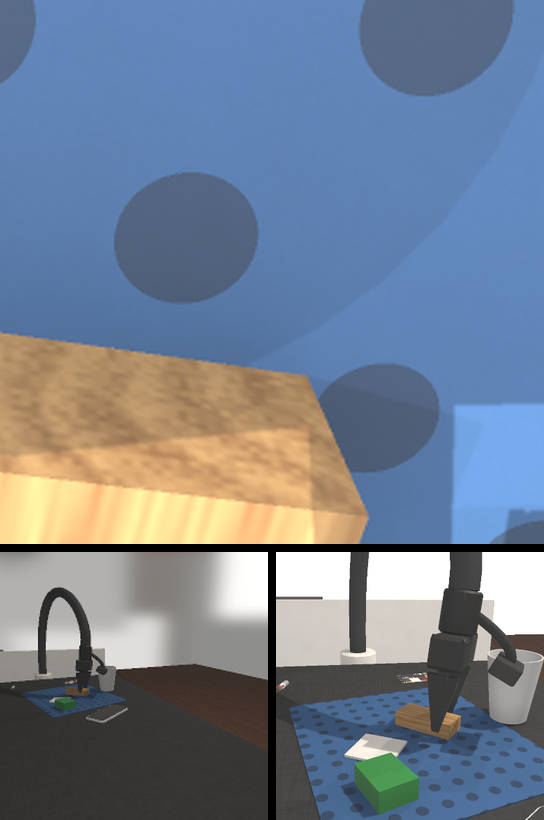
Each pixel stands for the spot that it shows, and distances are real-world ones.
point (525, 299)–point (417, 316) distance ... 1.1 centimetres
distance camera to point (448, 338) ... 11.6 centimetres
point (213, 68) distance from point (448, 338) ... 3.8 centimetres
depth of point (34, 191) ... 9.9 centimetres
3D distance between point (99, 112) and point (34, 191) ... 1.0 centimetres
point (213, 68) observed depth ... 9.7 centimetres
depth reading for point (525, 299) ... 11.5 centimetres
